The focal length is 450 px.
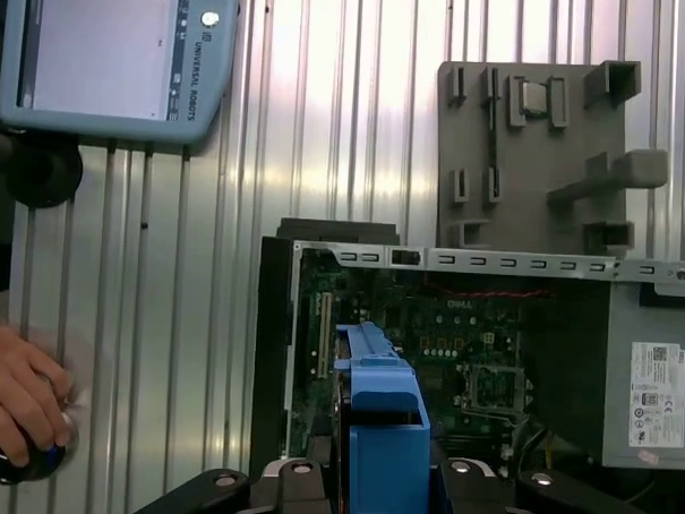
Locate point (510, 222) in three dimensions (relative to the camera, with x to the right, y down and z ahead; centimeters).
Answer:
(18.2, -3.7, 48.7)

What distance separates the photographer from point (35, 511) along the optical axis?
463mm

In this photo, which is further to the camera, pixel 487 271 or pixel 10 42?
pixel 10 42

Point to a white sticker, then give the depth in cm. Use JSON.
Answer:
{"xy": [653, 386], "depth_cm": 33.0}

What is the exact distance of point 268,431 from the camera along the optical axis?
11.92 inches

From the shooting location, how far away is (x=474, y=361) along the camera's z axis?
466mm

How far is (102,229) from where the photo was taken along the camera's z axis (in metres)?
0.481

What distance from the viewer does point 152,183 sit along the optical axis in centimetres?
48.5

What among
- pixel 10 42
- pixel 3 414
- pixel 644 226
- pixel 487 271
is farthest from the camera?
pixel 644 226

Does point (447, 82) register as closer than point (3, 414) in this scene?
No

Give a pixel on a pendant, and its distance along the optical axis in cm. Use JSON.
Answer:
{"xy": [108, 56], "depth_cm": 45.9}

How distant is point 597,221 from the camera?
1.608 ft

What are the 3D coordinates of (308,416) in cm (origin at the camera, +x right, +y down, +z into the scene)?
(-3.5, 16.3, 45.8)

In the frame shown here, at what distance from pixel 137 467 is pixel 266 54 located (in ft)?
1.532

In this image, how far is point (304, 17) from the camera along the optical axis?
50.0 cm

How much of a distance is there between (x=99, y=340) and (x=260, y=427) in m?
0.272

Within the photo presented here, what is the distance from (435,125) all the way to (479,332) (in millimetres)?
230

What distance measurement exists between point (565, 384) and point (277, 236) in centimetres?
27.8

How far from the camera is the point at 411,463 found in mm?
120
